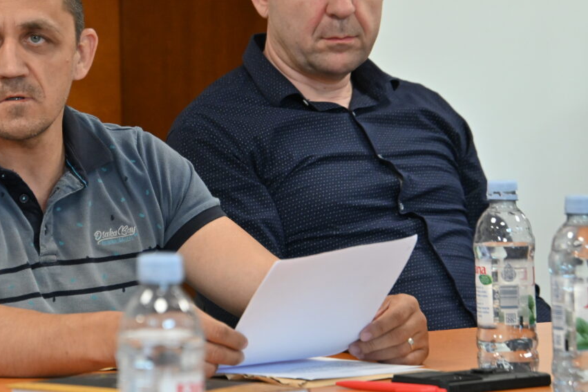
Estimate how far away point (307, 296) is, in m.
3.310
